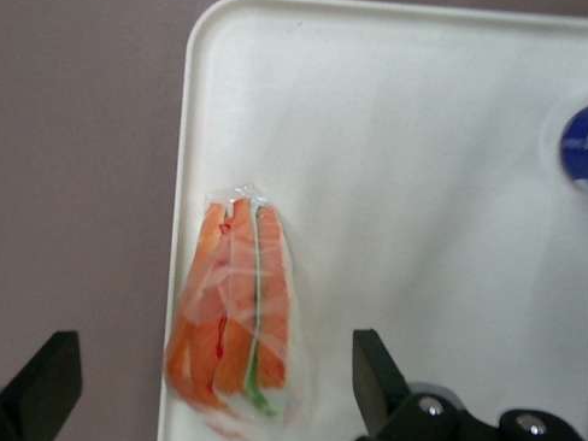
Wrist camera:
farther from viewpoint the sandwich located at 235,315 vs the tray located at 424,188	the tray
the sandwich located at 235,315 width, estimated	0.054 m
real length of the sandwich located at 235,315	0.119 m
